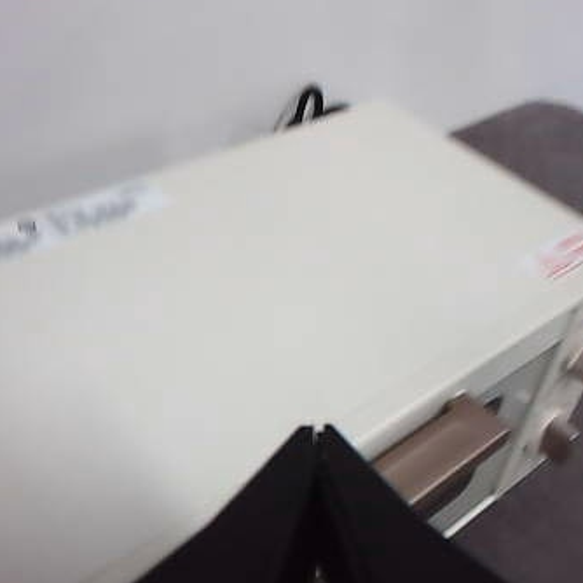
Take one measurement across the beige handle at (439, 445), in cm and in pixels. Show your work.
True size ~ 2.7 cm
Opposite edges: (423, 426), (467, 477)
Apparent size = sqrt((467 - 423)**2 + (477 - 426)**2) = 67 px
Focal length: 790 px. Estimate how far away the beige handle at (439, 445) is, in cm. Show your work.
Distance from the camera = focal length * true size / apparent size = 790 * 2.7 / 67 = 31.8 cm
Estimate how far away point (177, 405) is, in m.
0.314
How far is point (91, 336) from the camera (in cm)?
33.8
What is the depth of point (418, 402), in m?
0.329
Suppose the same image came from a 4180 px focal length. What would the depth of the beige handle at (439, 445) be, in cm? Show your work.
Distance from the camera = focal length * true size / apparent size = 4180 * 2.7 / 67 = 168.4 cm
